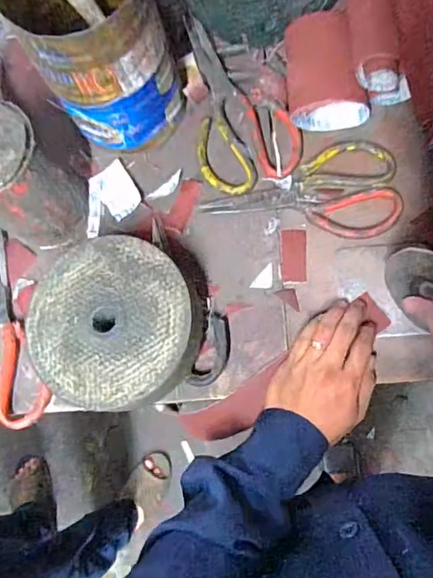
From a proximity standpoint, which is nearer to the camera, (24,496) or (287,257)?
(287,257)

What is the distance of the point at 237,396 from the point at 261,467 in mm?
100

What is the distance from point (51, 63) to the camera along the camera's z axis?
17.93 inches

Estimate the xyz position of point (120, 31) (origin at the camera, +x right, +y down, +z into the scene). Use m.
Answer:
(-0.077, -0.210, 0.438)

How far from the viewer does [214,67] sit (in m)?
0.577

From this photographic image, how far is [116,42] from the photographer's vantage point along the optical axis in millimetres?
440

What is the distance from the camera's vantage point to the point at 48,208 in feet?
1.649

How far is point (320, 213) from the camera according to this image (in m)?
0.521

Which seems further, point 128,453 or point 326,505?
point 128,453

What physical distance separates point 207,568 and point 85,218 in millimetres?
381

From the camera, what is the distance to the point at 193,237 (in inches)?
21.23

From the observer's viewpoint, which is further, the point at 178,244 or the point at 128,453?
the point at 128,453

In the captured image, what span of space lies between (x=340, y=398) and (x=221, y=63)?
1.303 ft

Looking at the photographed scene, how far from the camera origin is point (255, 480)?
40.4 cm

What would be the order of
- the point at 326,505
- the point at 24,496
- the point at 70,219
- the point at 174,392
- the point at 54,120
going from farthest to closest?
the point at 24,496, the point at 54,120, the point at 70,219, the point at 174,392, the point at 326,505

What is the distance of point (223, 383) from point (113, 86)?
11.63 inches

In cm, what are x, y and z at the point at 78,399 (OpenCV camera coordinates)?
(-12.8, 10.5, 46.5)

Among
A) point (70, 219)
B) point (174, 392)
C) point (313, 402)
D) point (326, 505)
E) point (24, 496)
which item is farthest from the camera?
point (24, 496)

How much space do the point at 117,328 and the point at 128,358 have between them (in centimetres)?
3.0

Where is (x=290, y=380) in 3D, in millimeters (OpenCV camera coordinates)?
(71, 88, 456)

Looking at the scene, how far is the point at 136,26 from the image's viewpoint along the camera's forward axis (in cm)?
44.8

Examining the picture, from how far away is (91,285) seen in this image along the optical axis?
0.492 meters

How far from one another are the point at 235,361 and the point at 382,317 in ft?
0.517
